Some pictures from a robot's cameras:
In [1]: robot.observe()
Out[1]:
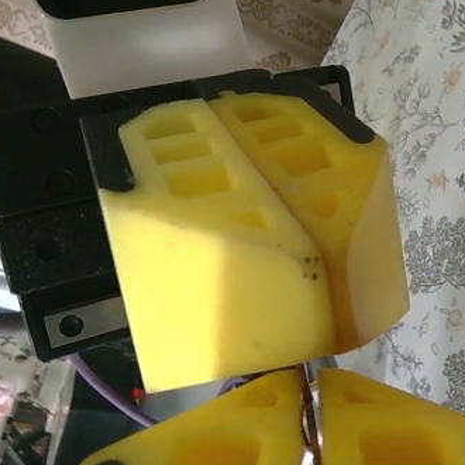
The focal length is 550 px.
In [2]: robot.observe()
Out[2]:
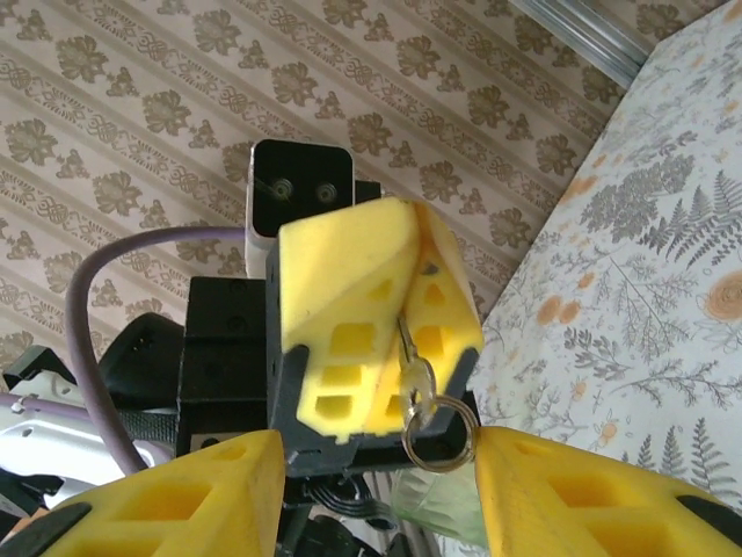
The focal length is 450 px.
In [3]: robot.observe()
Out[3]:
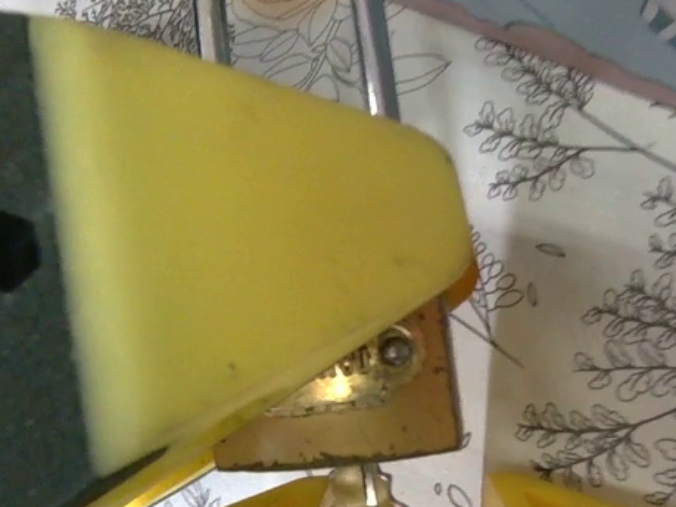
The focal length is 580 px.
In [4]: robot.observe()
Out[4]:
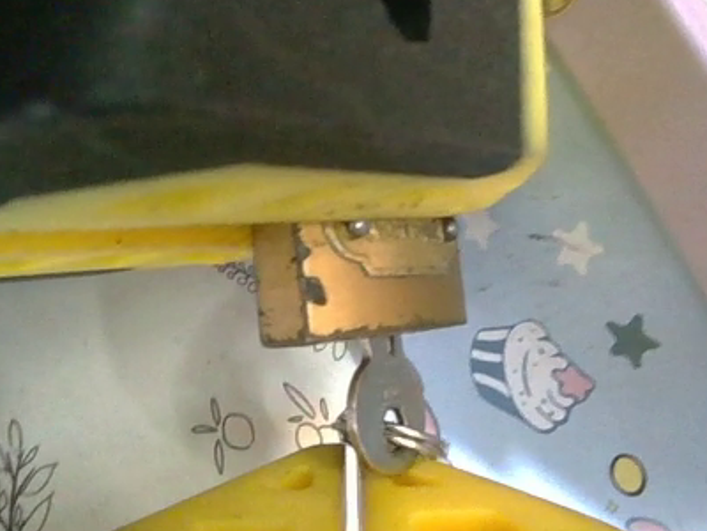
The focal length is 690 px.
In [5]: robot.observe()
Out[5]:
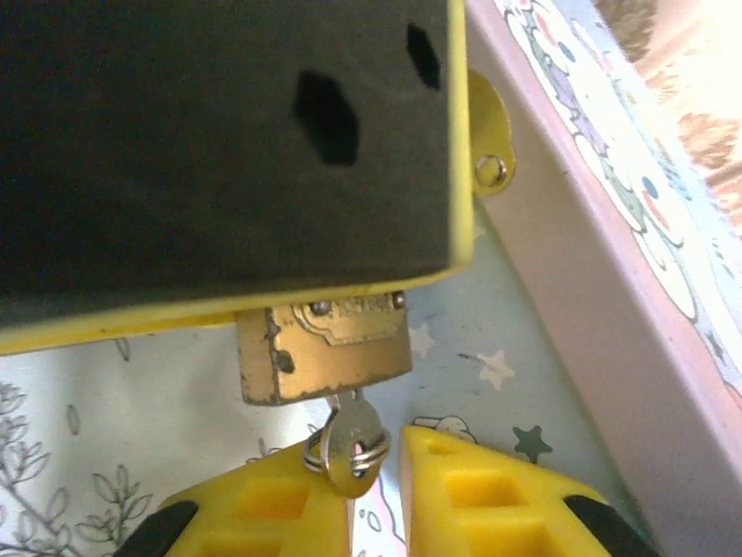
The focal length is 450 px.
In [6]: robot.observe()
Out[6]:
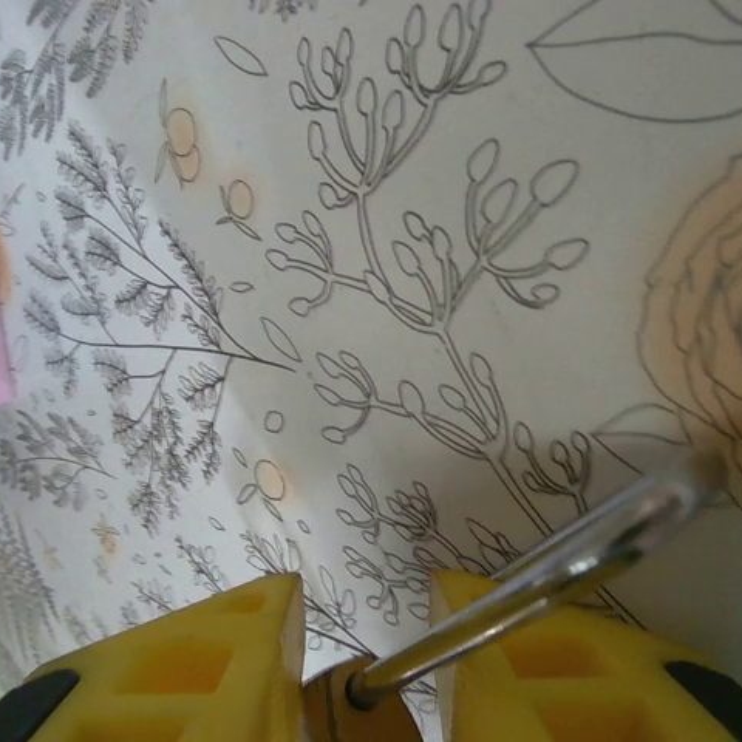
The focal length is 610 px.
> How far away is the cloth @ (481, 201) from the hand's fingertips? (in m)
0.061 m
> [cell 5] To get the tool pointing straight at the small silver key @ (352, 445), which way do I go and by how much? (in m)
0.005 m to the left / 0.020 m up
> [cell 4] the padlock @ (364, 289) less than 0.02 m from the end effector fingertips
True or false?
false
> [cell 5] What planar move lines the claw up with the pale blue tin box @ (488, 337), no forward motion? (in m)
0.019 m to the right / 0.029 m up
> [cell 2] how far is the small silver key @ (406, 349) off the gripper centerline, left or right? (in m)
0.006 m to the right
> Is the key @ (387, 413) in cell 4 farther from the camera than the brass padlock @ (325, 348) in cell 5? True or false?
true
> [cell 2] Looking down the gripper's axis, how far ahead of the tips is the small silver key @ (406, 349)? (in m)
0.015 m
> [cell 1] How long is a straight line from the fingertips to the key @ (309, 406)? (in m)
0.016 m
